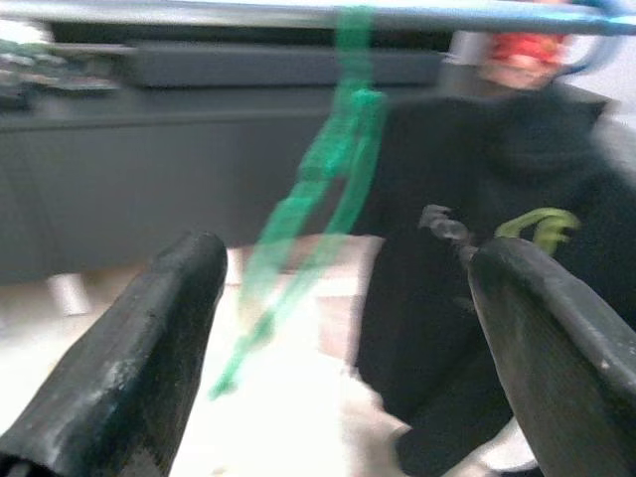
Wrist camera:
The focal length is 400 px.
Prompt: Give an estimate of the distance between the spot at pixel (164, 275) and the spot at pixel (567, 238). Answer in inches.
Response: Best guess: 15.1 inches.

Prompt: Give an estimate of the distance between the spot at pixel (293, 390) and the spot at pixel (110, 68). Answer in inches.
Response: Best guess: 31.9 inches.

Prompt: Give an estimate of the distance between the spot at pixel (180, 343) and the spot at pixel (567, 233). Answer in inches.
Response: Best guess: 15.1 inches.

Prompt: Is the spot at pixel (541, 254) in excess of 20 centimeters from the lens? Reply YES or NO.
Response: NO.

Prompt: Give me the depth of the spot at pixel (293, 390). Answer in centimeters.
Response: Looks like 90.2 centimeters.

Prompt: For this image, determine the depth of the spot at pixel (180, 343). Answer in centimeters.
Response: I'd say 6.9 centimeters.

